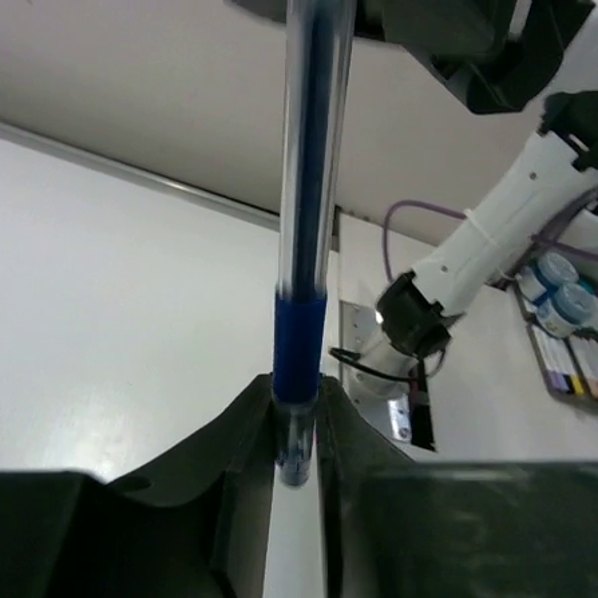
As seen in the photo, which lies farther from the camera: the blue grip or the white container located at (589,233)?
white container
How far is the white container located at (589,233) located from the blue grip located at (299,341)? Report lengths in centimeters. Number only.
96
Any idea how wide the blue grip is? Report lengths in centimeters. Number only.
1
